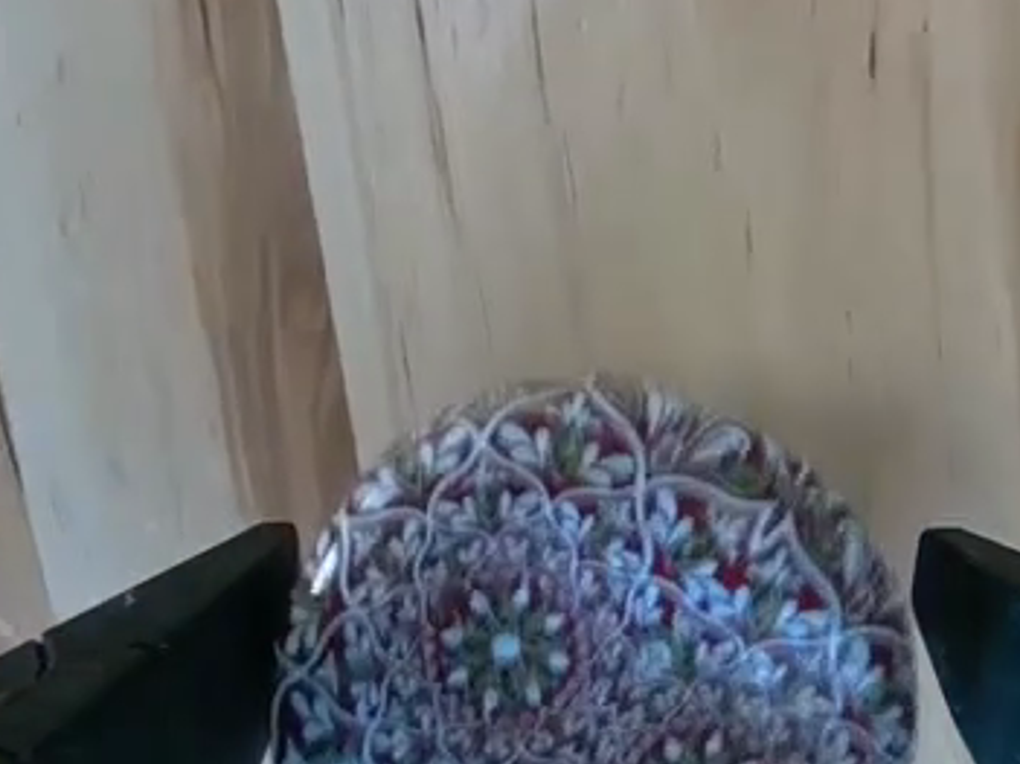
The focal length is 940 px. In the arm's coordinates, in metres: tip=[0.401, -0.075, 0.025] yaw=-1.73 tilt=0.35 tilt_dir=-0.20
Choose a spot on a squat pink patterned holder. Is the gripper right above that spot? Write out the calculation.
Squat pink patterned holder: pixel (594, 692)
Going straight down, the gripper lands at: (614, 589)
Offset right in the picture: about -0.004 m
Offset up in the picture: about -0.005 m
Picture right, in the arm's axes = (cos(yaw), sin(yaw)) = (cos(-1.73), sin(-1.73)) = (-0.159, -0.987)
Picture up, in the arm's axes = (-sin(yaw), cos(yaw)) = (0.987, -0.159)
Move = offset right * picture right + offset up * picture up = -0.004 * (-0.159, -0.987) + (-0.005) * (0.987, -0.159) = (-0.004, 0.005) m
Goal = tip + move = (0.401, -0.075) + (-0.004, 0.005) = (0.397, -0.070) m
Length of the move = sqrt((-0.004)^2 + 0.005^2) = 0.006 m
Lined up (within 0.02 m)? 0.006 < 0.02, so yes
